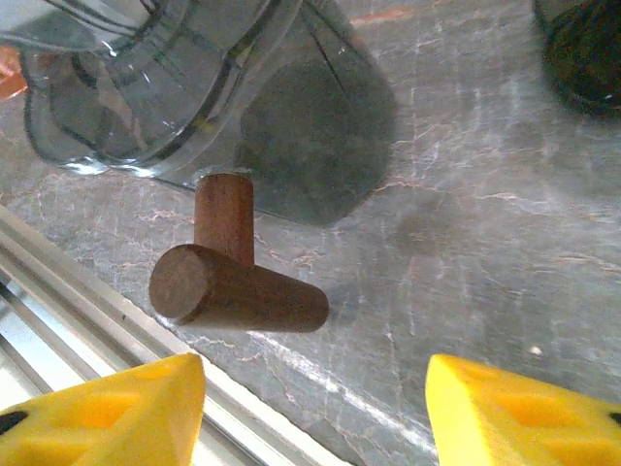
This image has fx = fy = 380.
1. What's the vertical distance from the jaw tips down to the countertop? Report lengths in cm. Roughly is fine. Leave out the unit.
7
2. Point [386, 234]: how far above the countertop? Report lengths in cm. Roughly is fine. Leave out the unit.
0
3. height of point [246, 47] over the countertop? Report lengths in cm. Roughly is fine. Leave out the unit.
10
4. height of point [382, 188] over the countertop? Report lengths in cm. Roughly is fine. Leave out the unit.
0
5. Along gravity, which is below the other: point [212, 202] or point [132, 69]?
point [212, 202]
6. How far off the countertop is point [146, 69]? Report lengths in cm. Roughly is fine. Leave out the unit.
10
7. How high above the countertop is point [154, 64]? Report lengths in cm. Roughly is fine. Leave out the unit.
10
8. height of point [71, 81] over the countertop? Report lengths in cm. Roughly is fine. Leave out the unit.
10
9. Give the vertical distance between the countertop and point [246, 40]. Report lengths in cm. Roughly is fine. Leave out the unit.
10
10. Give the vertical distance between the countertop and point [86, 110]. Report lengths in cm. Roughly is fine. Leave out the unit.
10
